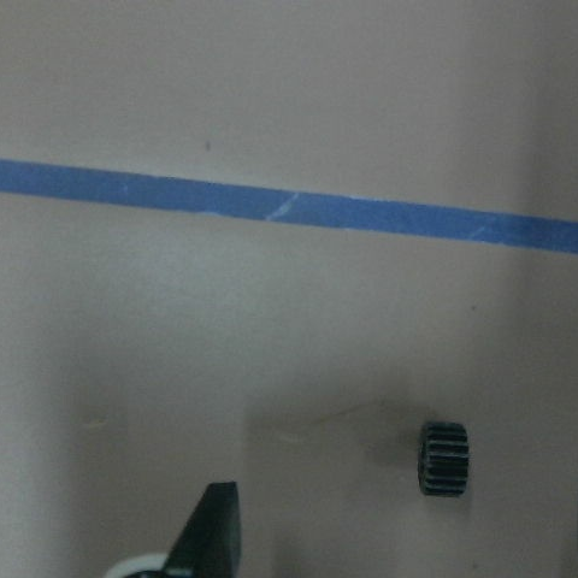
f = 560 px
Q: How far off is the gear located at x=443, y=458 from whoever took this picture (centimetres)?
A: Approx. 17 cm.
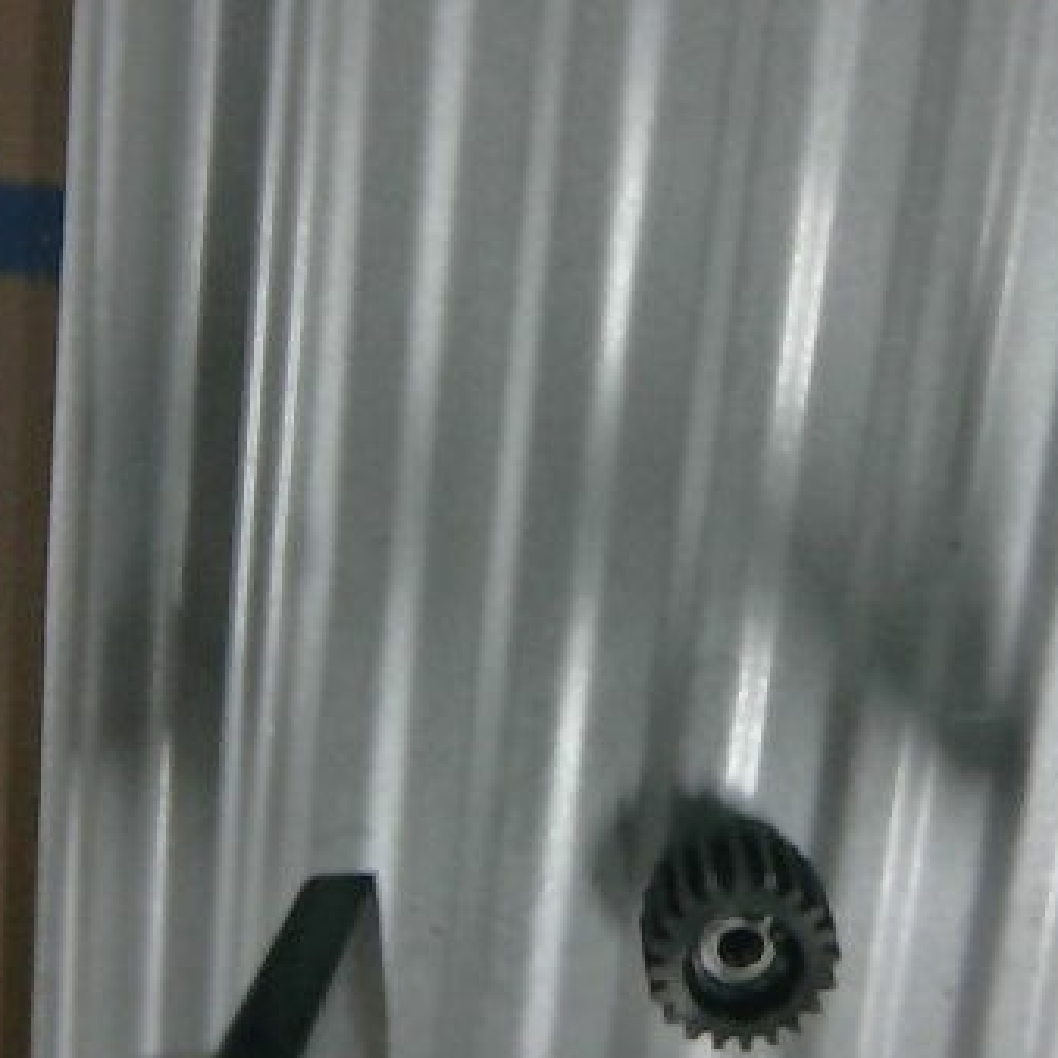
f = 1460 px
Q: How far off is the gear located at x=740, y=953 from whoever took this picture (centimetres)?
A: Approx. 16 cm.
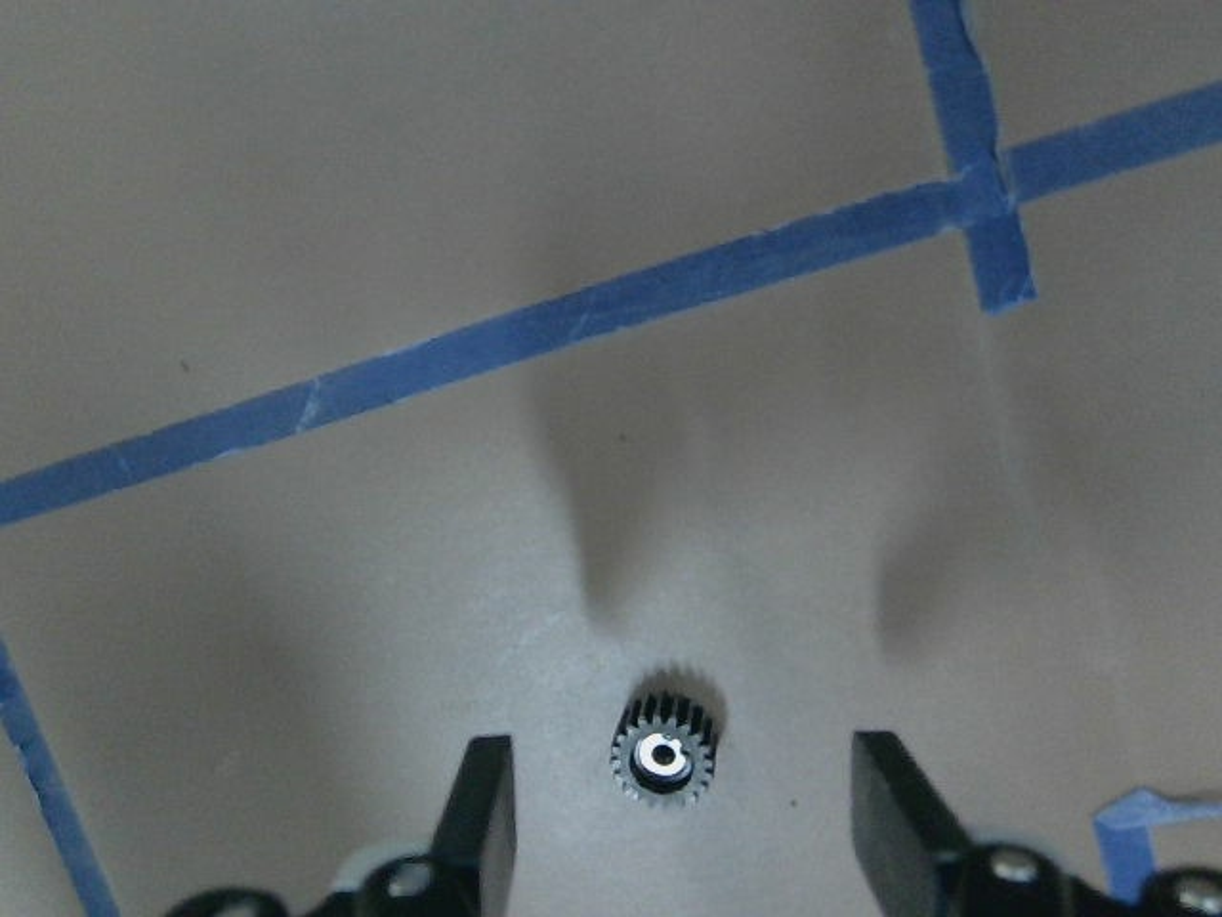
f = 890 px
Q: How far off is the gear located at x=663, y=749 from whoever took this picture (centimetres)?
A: Approx. 19 cm.
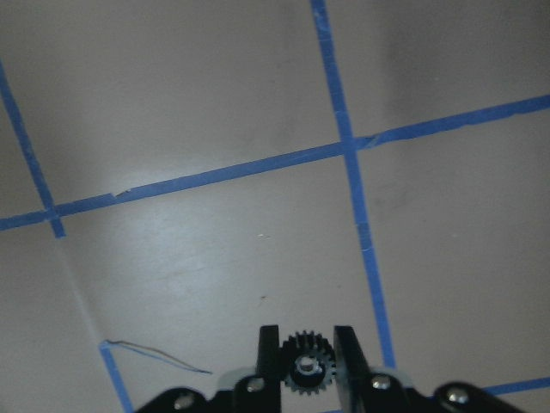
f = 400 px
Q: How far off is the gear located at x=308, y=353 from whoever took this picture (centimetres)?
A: Approx. 14 cm.
